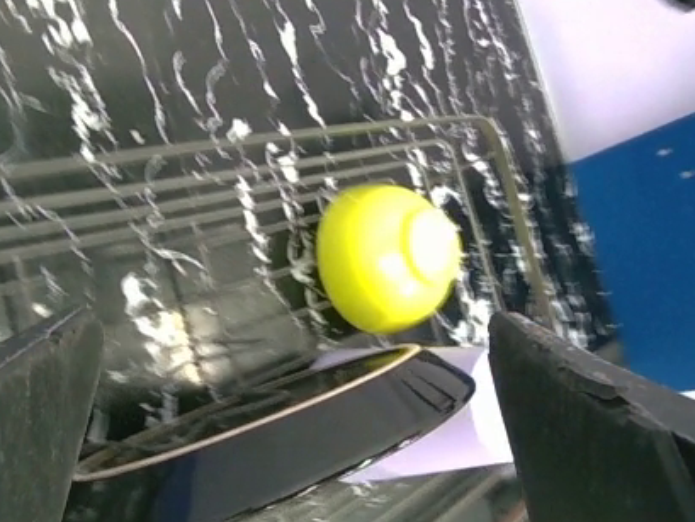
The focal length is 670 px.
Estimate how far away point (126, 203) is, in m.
0.406
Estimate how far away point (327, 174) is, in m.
0.523
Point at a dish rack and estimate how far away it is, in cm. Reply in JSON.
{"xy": [186, 150], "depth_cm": 44.3}
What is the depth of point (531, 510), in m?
0.122
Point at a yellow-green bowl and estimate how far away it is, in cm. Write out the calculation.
Pixel: (388, 257)
Edge pixels: (389, 184), (389, 334)
Apparent span = 334 − 184 = 150 px
Actual span ≈ 10.5 cm
Distance = focal length × actual span ÷ apparent span = 670 × 10.5 ÷ 150 = 46.9 cm
